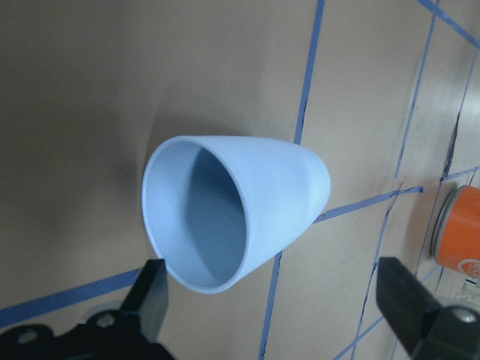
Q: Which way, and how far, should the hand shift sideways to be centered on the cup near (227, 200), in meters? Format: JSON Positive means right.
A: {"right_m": -0.026}
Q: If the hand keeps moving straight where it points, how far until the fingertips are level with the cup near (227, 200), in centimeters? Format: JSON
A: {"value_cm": 8.4}
